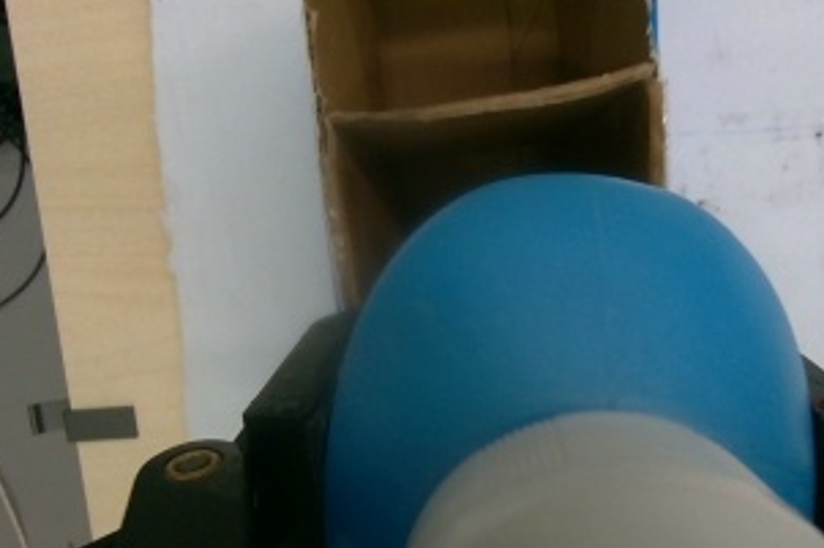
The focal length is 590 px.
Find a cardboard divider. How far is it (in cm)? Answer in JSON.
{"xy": [497, 104], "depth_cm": 17.4}
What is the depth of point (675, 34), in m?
0.328
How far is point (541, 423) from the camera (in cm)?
6.6
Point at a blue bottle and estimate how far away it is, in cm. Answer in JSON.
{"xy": [566, 339], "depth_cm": 7.0}
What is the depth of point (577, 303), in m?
0.072
